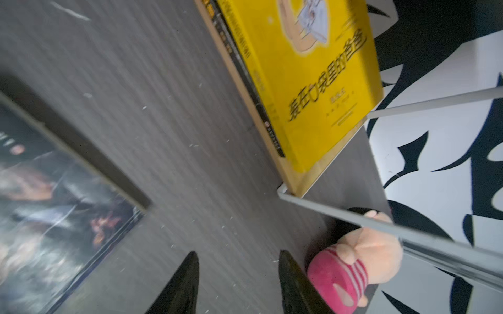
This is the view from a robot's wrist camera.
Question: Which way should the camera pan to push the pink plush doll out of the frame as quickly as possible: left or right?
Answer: left

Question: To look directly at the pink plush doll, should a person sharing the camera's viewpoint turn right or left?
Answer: right

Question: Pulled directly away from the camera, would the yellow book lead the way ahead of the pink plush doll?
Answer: no

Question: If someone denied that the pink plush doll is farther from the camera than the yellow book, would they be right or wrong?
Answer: wrong

